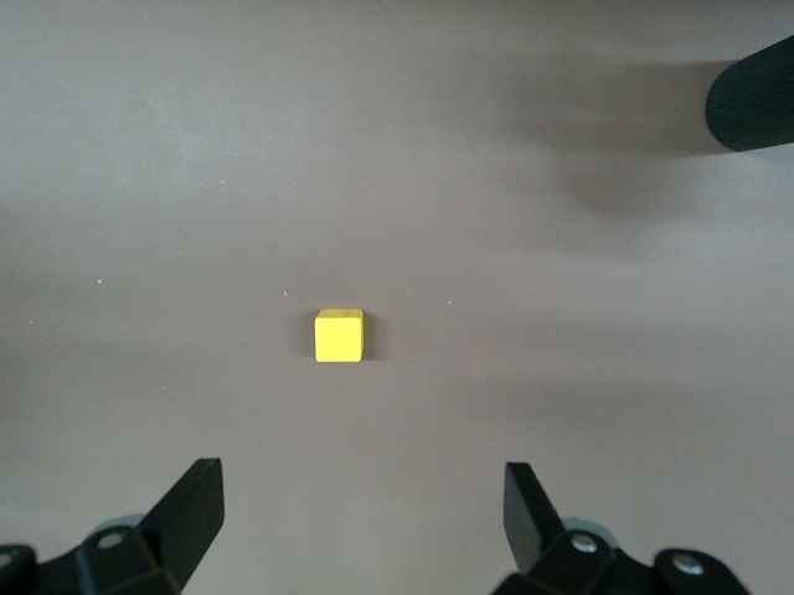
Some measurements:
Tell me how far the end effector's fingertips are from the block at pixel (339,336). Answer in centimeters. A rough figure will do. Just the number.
36

